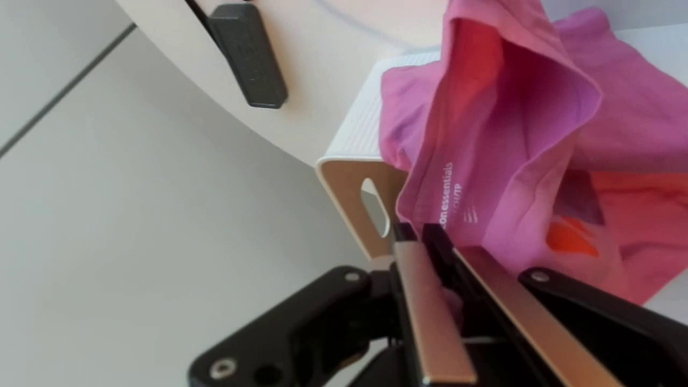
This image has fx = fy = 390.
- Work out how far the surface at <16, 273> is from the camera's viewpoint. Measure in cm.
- The camera is separated from the surface at <16, 273> by 56.1 centimetres.
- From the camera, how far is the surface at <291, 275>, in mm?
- The camera is separated from the surface at <291, 275> by 783 millimetres.
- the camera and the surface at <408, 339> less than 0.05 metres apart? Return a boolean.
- false
